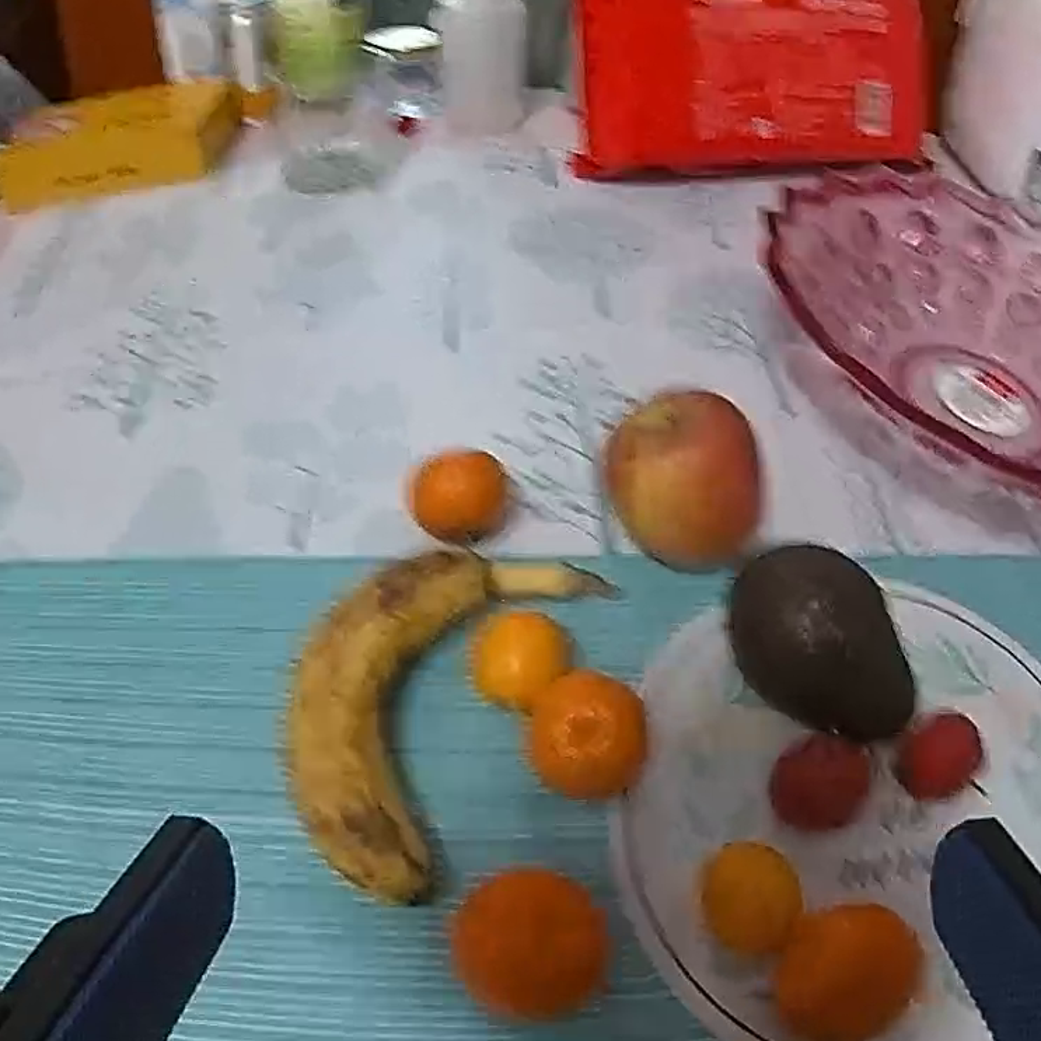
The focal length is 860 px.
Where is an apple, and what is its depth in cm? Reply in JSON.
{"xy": [687, 472], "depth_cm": 31.1}
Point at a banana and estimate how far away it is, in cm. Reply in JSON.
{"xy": [360, 708], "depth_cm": 26.9}
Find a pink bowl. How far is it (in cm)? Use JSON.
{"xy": [998, 335], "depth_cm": 45.2}
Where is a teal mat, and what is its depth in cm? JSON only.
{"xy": [16, 699], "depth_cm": 28.8}
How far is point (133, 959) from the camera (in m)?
0.079
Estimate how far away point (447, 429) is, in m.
0.387
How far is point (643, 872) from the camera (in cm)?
27.0
